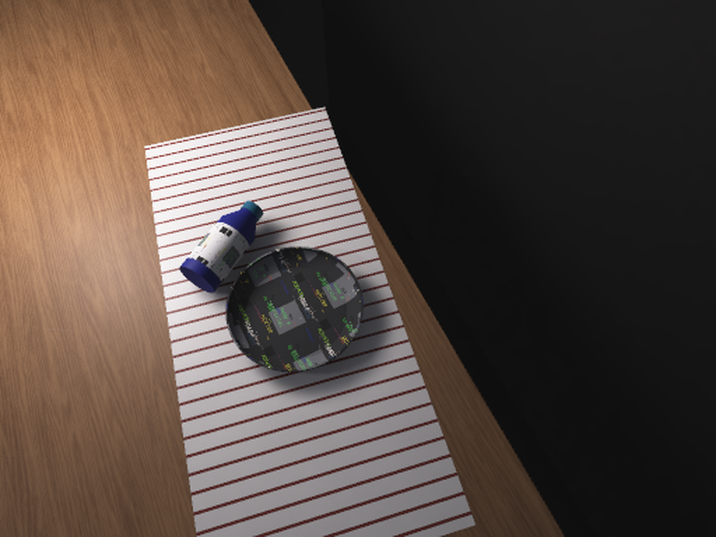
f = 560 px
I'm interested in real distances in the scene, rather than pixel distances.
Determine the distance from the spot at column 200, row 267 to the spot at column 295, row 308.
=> 132 millimeters
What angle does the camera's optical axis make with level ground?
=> 61 deg
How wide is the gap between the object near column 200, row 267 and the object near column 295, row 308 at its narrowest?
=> 15 millimeters
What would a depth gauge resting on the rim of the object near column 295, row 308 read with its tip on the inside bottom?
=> 20 millimeters
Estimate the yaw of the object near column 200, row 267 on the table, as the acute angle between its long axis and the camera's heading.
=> 31 deg
